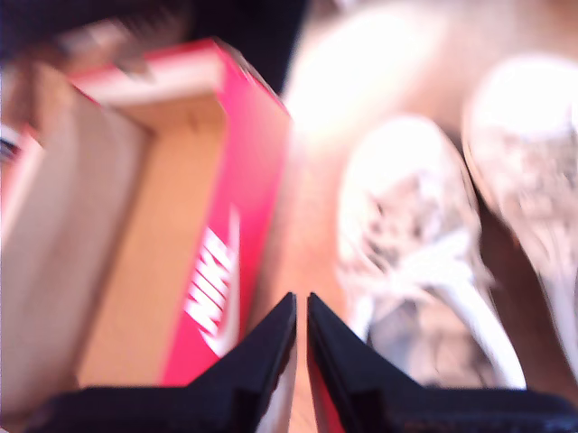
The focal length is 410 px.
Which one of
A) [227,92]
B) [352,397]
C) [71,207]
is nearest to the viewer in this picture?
[352,397]

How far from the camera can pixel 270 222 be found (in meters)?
0.388

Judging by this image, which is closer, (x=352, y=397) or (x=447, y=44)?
(x=352, y=397)

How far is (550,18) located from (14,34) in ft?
1.820

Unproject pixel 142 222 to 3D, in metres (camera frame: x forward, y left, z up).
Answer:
(0.466, 0.172, -0.007)

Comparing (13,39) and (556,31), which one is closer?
(556,31)

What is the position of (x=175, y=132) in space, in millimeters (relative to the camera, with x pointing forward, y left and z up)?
(490, 141, 101)

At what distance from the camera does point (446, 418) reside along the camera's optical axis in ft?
0.173

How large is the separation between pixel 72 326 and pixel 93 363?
0.147 ft

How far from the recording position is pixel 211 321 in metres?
0.299

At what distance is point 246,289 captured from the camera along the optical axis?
34.2cm

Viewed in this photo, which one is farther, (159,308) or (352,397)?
(159,308)

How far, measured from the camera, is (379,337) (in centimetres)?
25.3

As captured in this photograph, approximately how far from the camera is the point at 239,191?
1.080ft

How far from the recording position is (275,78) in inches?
17.72

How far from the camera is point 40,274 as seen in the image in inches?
15.91

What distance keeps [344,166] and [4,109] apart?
60.1 cm

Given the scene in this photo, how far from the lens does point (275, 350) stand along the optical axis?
0.302 feet

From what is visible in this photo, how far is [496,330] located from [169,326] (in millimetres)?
296

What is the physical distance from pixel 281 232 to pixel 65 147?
238 millimetres

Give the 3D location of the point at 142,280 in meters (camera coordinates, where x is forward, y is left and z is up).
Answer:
(0.433, 0.160, -0.067)

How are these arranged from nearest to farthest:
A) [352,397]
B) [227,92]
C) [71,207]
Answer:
[352,397], [227,92], [71,207]

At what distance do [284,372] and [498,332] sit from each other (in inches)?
5.41
